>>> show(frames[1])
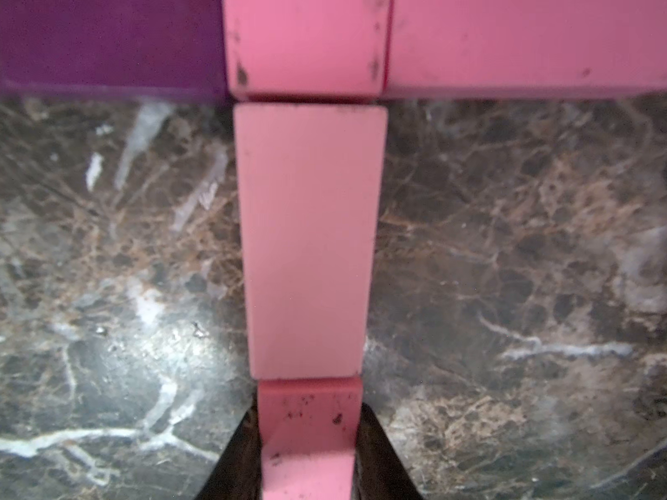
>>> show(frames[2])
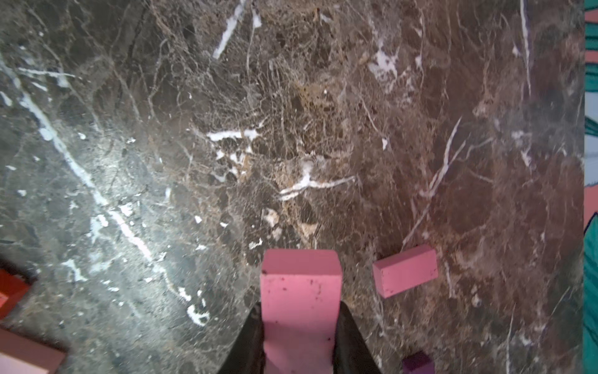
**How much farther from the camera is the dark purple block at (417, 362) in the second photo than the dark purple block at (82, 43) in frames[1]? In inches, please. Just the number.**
7.1

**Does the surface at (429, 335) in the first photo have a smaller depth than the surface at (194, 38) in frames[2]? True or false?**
true

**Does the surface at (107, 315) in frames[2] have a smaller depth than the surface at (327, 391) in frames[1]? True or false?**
false

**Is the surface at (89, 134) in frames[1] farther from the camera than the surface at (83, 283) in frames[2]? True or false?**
false

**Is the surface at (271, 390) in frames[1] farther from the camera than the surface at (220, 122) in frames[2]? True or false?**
false

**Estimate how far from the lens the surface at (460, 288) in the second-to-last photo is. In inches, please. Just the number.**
3.5

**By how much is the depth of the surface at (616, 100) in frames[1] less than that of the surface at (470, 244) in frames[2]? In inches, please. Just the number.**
6.0

